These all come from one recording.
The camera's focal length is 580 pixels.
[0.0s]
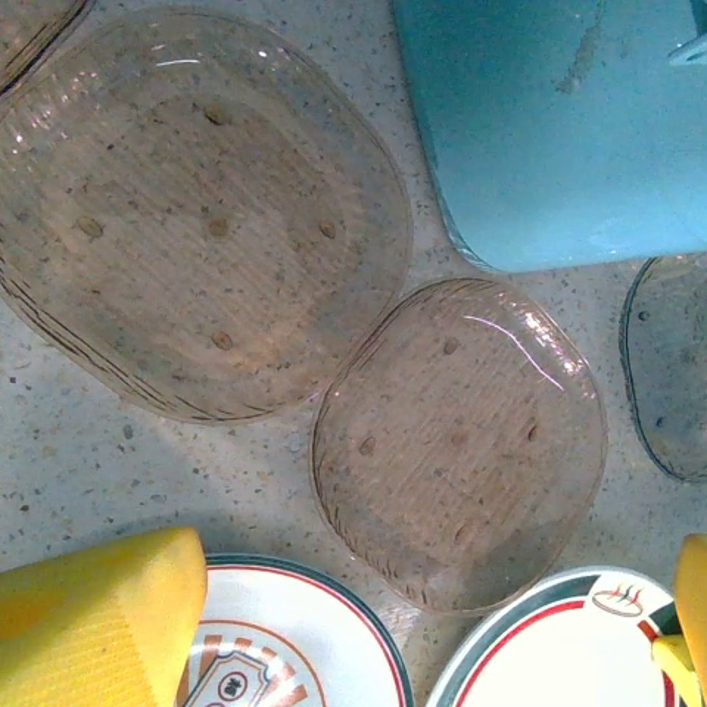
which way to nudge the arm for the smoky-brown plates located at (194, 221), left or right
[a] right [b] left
[b] left
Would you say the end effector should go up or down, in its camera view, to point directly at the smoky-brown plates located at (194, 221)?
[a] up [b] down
[a] up
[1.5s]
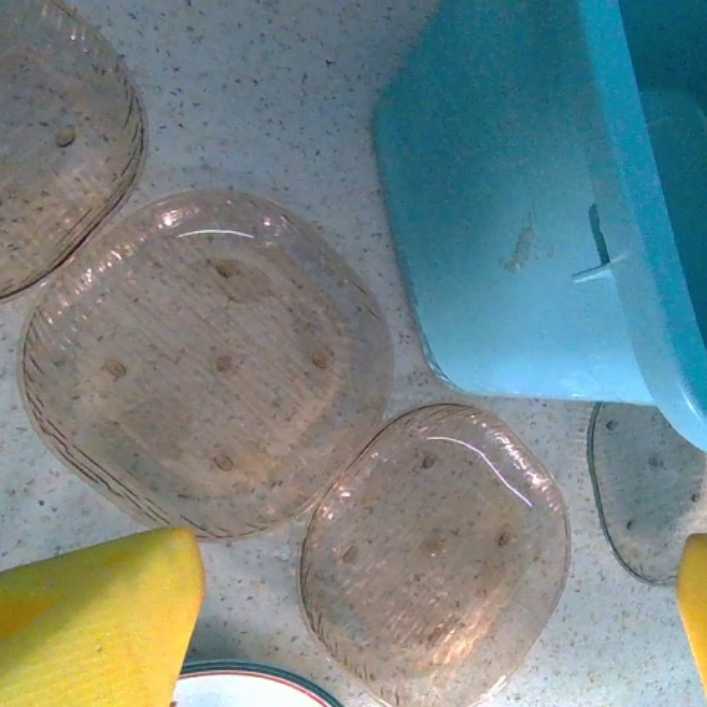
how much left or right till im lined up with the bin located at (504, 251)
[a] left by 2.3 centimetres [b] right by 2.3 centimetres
[b] right by 2.3 centimetres
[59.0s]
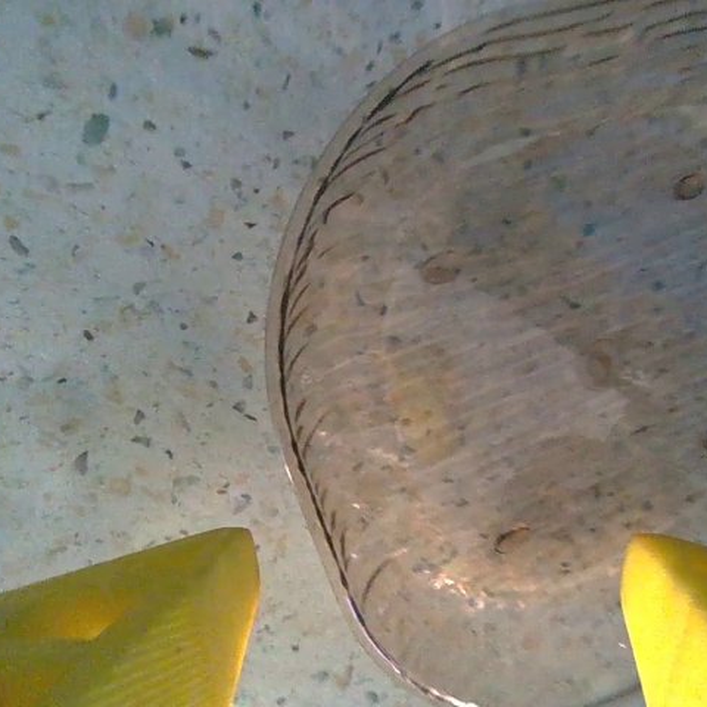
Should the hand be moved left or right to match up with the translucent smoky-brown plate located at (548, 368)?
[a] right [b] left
[a] right
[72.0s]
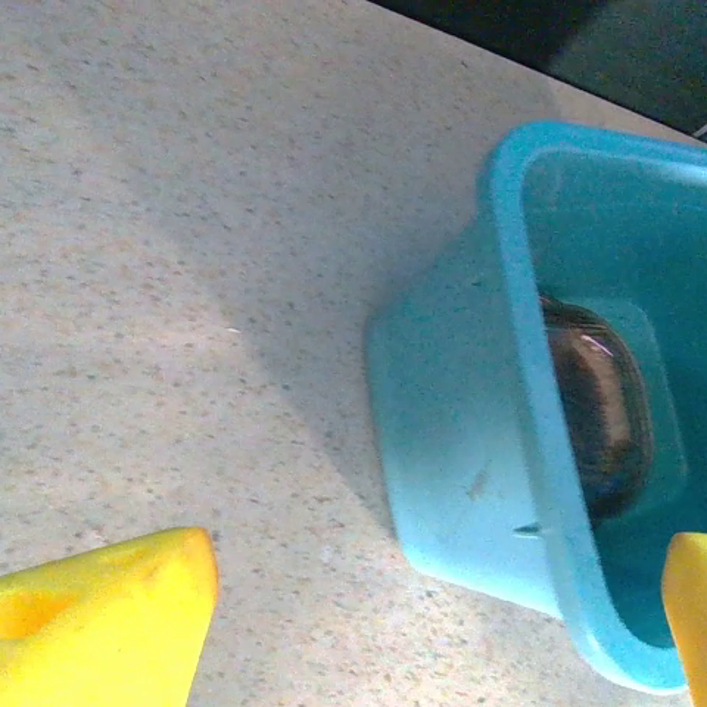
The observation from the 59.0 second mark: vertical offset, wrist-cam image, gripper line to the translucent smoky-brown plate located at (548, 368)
Up by 1.1 centimetres
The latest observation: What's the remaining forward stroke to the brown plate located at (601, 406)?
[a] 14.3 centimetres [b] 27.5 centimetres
[b] 27.5 centimetres
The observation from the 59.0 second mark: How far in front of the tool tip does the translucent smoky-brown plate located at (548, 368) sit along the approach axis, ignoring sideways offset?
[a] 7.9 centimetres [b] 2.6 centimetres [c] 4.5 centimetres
[c] 4.5 centimetres
